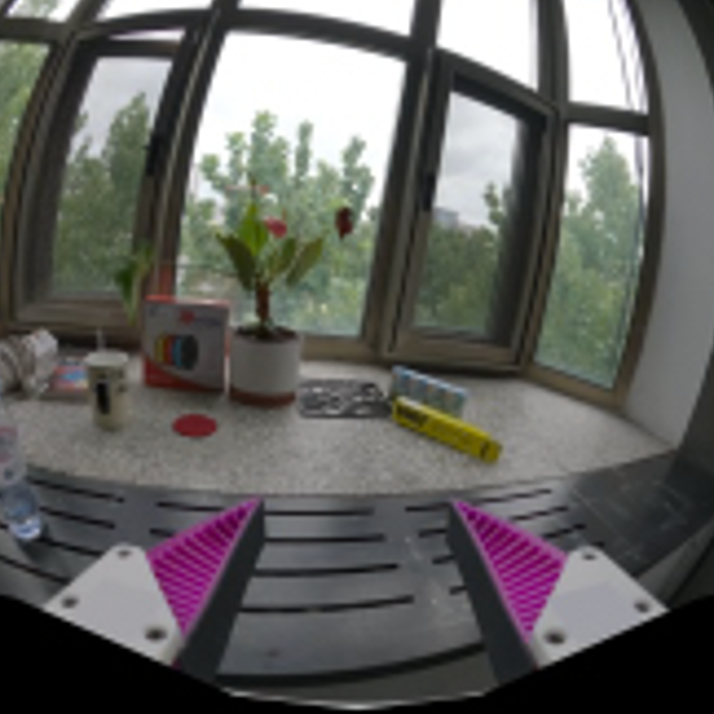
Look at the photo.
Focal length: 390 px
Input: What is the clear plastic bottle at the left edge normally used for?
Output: Holding drinks such as water
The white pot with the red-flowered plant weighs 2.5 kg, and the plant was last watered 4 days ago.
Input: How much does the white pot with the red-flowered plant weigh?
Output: 2.5 kg
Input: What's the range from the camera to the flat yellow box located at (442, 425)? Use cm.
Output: 80.5 centimetres
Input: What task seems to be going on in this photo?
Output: A two-fingered gripper seems to be approaching the items on a windowsill, perhaps to pick one up.
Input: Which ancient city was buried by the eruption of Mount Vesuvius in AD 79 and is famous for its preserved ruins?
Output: Pompeii
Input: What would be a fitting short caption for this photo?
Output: Gripper facing a cluttered windowsill
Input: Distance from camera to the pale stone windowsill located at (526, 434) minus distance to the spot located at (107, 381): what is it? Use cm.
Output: 33.9 centimetres
